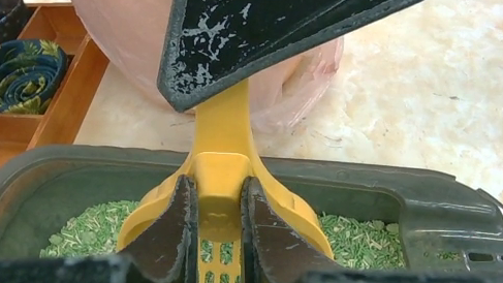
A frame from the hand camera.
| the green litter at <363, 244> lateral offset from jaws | 9.9 centimetres right. |
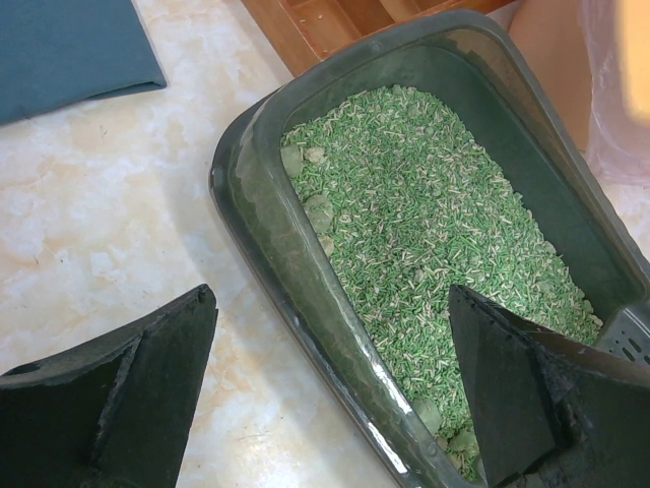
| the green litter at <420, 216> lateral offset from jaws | 7.0 centimetres right. |
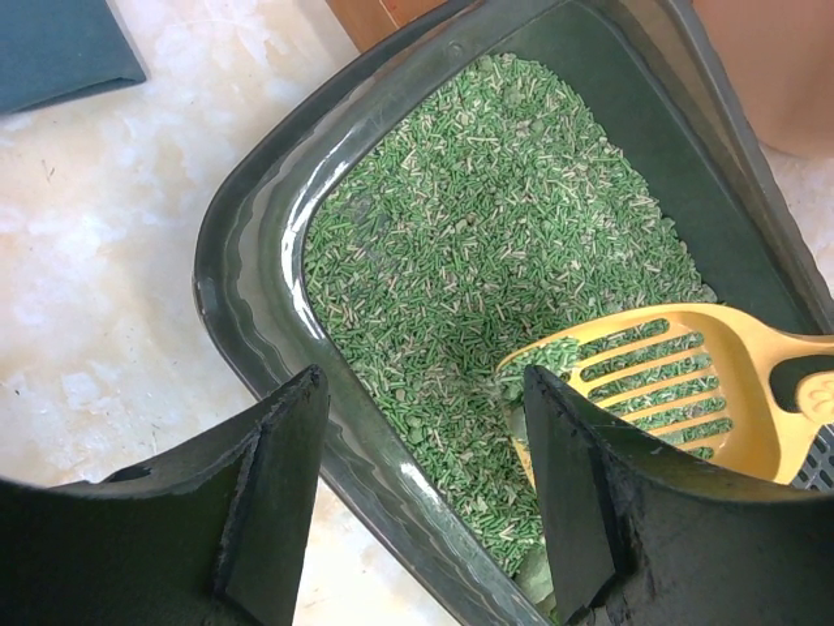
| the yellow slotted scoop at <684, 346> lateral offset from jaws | 11.1 centimetres right. |
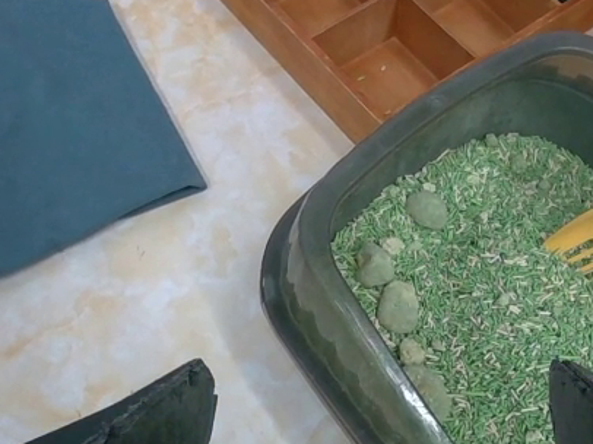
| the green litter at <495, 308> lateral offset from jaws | 6.7 centimetres right. |
